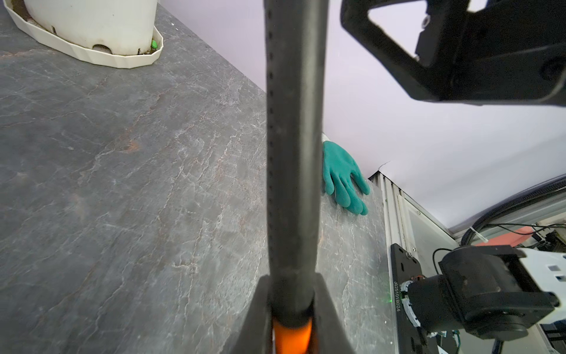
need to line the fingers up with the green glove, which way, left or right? Right
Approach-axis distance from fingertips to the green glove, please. About 30.2 cm
